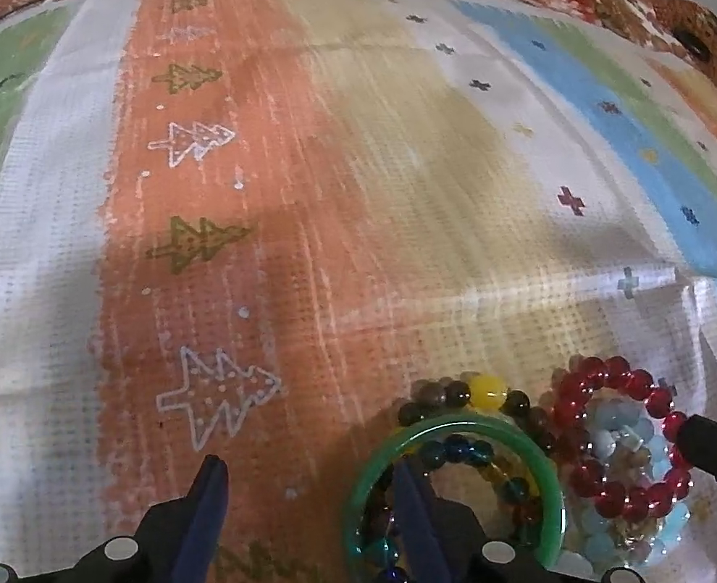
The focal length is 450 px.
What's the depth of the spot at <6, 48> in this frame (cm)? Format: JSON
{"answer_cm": 25.6}
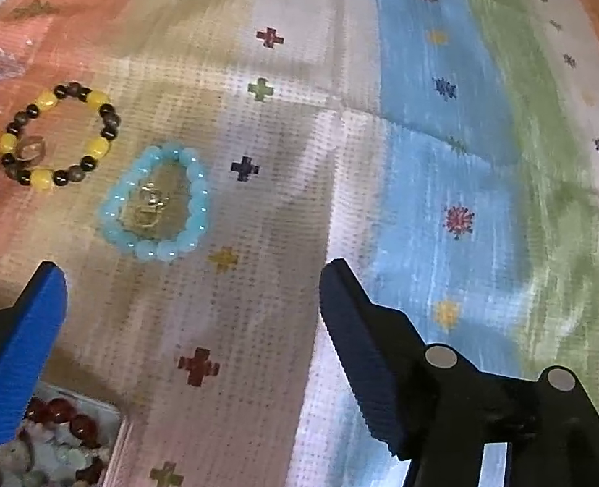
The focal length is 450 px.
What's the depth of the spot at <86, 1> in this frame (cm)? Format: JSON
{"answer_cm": 28.0}
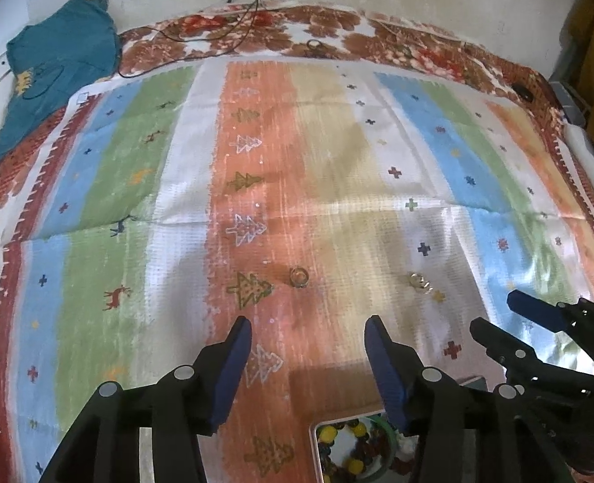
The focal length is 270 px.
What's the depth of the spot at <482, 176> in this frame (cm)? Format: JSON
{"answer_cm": 35.9}
